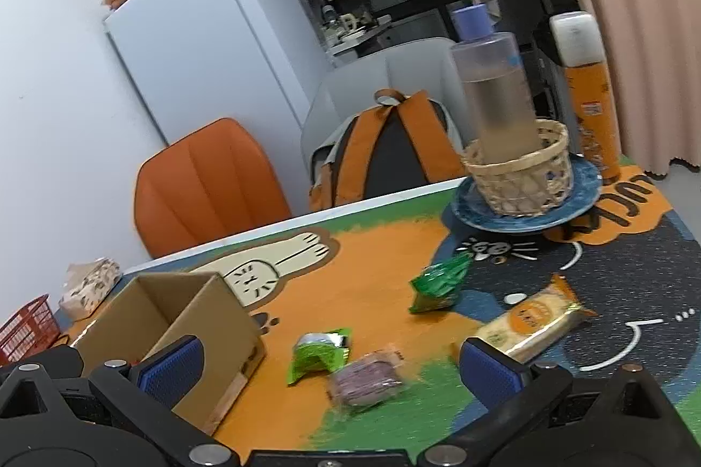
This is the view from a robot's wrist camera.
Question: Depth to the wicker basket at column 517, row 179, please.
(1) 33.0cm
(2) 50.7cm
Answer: 1

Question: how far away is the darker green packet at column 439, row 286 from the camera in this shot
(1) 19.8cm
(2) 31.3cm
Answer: 2

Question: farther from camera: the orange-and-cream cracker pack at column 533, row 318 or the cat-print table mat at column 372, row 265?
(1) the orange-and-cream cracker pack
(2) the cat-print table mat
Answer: 2

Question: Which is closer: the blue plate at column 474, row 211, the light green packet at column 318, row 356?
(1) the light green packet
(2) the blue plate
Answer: 1

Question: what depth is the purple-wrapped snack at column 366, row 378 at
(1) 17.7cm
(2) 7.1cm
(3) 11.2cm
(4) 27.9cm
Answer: 4

